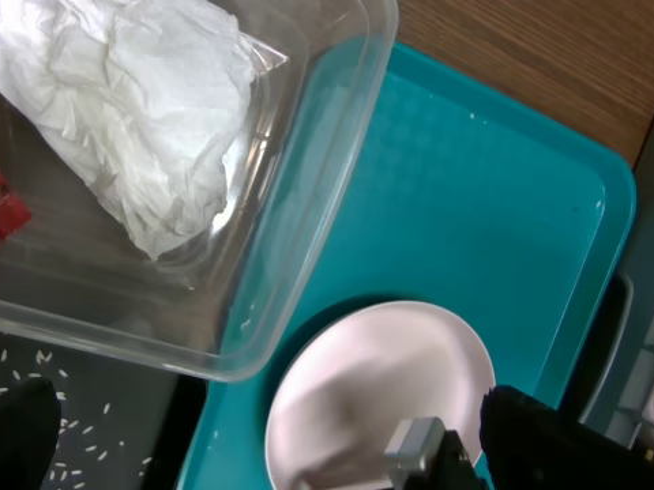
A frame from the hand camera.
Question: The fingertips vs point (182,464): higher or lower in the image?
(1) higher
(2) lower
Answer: (1) higher

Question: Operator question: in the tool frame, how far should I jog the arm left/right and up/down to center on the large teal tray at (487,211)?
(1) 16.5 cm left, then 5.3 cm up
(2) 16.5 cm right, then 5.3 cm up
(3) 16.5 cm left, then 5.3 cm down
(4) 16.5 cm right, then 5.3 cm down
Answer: (4) 16.5 cm right, then 5.3 cm down

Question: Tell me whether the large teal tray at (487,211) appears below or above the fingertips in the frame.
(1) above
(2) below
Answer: (1) above

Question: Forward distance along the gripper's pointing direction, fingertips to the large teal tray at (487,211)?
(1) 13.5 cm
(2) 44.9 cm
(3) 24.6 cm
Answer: (3) 24.6 cm

